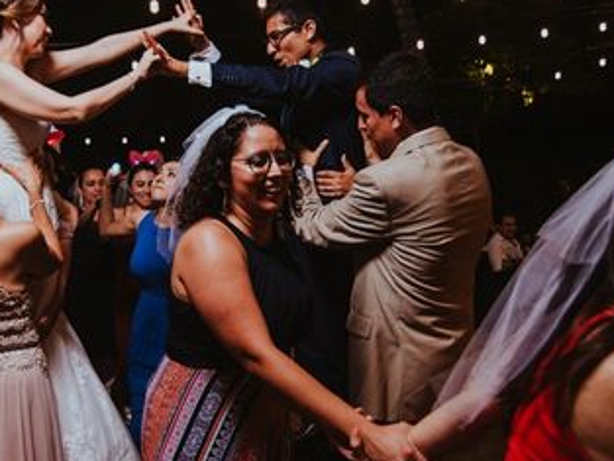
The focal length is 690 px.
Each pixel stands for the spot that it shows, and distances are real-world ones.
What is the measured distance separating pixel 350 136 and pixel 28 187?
57.2 inches

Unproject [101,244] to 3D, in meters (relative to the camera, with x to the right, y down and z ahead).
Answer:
(-1.57, 0.10, 5.07)

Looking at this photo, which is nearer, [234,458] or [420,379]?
[234,458]

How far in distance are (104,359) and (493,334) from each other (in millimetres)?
4355

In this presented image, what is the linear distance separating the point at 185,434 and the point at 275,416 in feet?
0.96

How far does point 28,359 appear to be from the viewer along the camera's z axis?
227 centimetres

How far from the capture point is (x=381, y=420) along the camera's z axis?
275 centimetres

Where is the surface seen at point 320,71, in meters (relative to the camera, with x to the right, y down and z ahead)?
(0.05, -0.68, 2.99)

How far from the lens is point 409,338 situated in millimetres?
2720

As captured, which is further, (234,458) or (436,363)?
(436,363)

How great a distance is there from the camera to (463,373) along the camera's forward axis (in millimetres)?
1773

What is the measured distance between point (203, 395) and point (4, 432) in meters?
0.69

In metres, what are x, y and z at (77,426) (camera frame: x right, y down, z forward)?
(-0.87, 0.74, 2.52)

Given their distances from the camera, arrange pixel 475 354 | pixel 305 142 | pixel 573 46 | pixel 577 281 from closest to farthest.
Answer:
pixel 577 281, pixel 475 354, pixel 305 142, pixel 573 46

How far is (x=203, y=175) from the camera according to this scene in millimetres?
2228

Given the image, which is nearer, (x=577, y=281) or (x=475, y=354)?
(x=577, y=281)

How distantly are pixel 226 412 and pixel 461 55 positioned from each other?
13262 mm

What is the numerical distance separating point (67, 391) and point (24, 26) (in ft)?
4.68

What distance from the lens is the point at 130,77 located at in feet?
8.04

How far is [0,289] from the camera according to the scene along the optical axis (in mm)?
2175

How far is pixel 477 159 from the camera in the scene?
2.80 m

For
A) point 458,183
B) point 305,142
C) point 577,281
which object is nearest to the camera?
point 577,281

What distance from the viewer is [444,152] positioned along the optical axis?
2.69 metres
